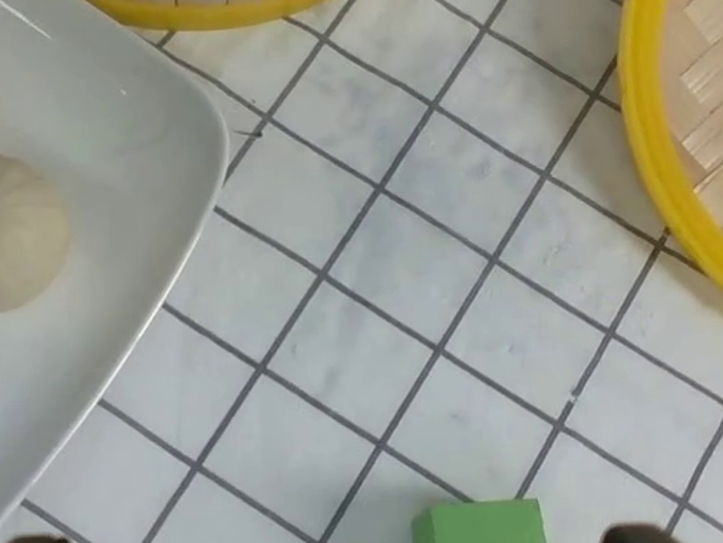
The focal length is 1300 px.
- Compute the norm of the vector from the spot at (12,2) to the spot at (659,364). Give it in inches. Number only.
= 10.3
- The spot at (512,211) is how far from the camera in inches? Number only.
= 18.8
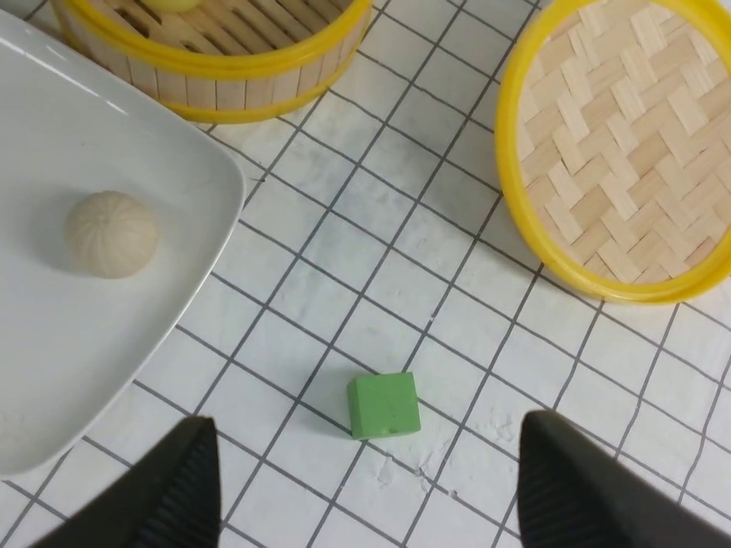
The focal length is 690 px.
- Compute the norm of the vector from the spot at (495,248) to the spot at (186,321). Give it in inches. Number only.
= 8.4
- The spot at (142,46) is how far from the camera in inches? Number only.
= 16.0
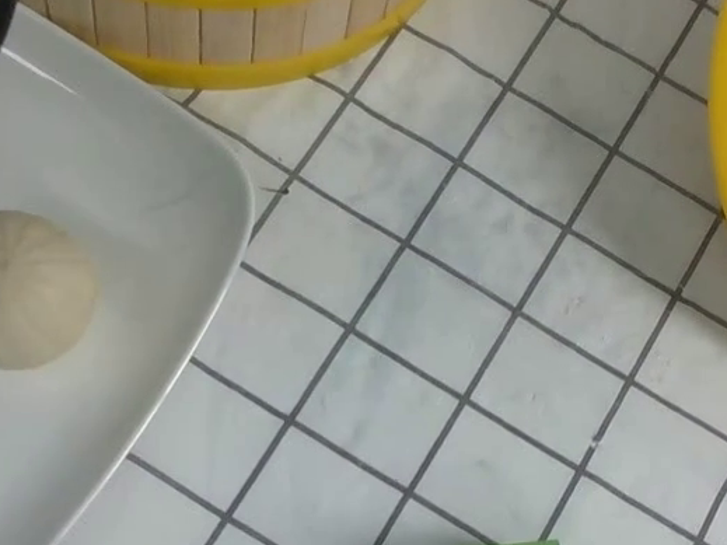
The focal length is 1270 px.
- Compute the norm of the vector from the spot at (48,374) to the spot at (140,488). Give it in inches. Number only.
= 2.0
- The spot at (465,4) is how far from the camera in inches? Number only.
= 20.3
